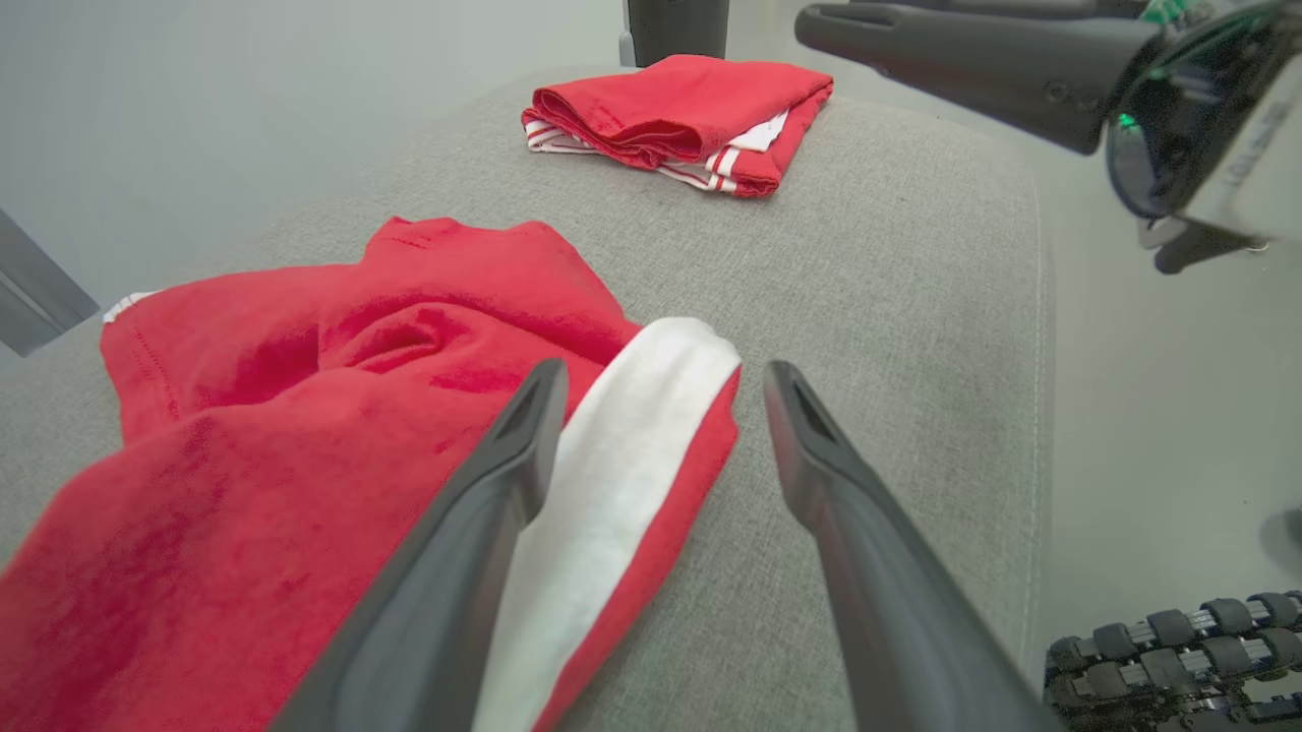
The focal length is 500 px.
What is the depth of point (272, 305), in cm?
19.2
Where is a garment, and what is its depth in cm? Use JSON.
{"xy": [716, 128], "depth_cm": 30.6}
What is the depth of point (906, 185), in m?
0.325
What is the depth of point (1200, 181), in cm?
9.1
